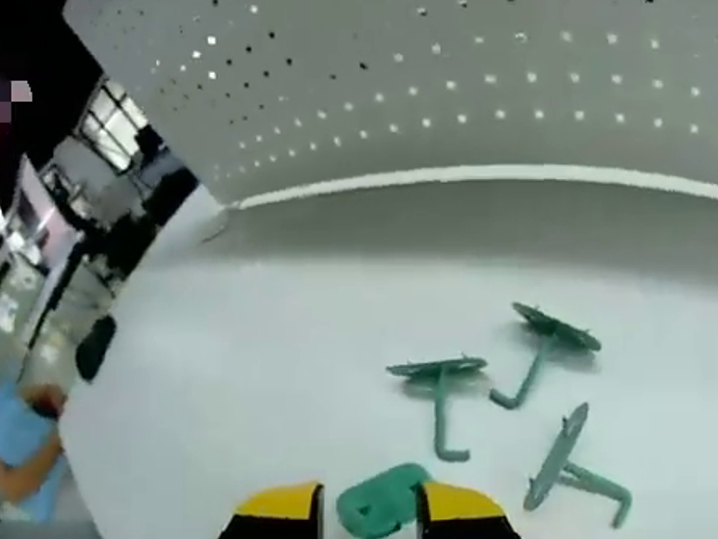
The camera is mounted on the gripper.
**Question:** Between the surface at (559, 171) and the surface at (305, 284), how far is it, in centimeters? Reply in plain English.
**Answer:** The vector from the surface at (305, 284) to the surface at (559, 171) has a length of 19.3 centimeters.

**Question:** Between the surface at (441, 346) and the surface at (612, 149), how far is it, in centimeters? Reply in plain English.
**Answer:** The vector from the surface at (612, 149) to the surface at (441, 346) has a length of 16.7 centimeters.

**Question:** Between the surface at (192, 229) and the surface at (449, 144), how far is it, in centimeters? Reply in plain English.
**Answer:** The vector from the surface at (449, 144) to the surface at (192, 229) has a length of 37.1 centimeters.

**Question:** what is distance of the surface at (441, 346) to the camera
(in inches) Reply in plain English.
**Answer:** The range from the camera to the surface at (441, 346) is 6.3 inches.

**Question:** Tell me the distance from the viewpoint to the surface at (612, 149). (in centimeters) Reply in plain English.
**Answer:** From the lens, the surface at (612, 149) is about 16.2 centimeters away.

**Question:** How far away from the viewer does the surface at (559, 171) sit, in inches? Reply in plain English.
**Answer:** Along the camera's viewing axis, the surface at (559, 171) is 7.7 inches out.

